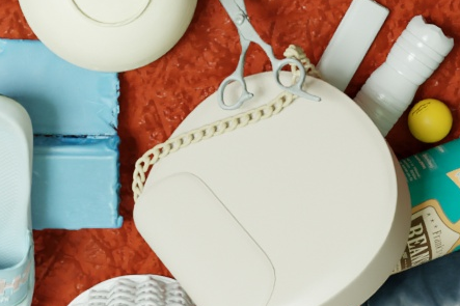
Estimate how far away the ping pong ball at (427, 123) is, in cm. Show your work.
Endpoints: (407, 120), (453, 120)
True size: about 4.2 cm
Size in pixels = 453 - 407 = 46 px
Focal length: about 950 px
Depth = focal length * true size / size in pixels = 950 * 4.2 / 46 = 86.7 cm
